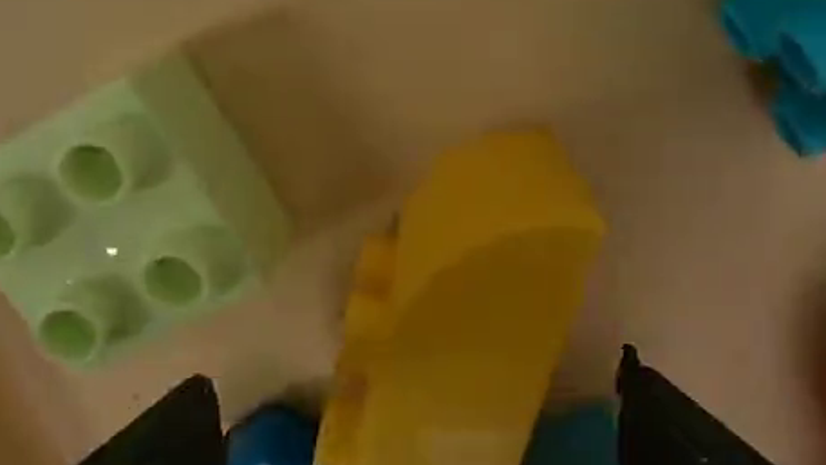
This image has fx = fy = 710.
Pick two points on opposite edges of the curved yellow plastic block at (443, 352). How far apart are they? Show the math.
True size ≈ 2.7 cm
Edge pixels: (345, 316), (547, 391)
Size in the image = √((547 − 345)² + (391 − 316)²) = 215 px
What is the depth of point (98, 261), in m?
0.089
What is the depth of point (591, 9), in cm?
9.7
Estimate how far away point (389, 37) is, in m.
0.099
